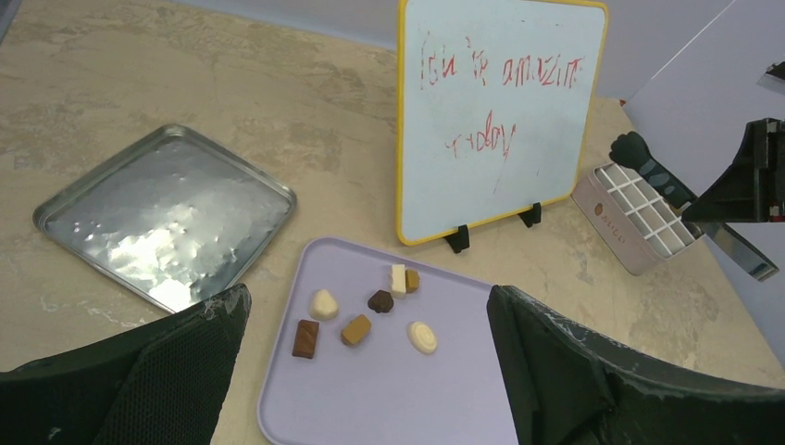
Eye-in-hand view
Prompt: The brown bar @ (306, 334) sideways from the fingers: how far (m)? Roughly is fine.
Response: Left 0.08m.

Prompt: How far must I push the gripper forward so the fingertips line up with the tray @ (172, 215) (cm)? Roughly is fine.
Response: 21cm.

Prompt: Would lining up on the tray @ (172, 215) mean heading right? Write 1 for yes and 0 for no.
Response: 0

